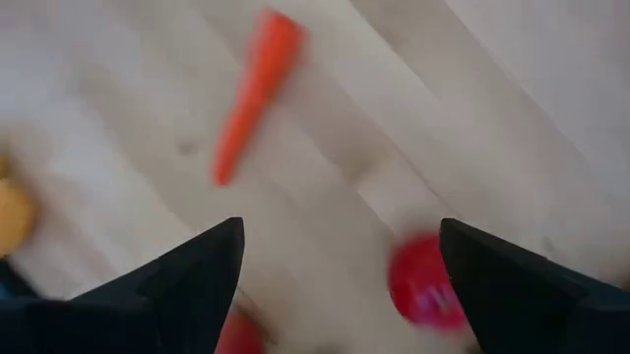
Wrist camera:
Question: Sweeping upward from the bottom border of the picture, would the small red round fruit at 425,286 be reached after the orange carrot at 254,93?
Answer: no

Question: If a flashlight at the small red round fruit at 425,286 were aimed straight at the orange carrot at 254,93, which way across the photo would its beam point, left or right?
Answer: left

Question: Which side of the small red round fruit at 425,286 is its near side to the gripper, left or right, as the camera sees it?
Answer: left

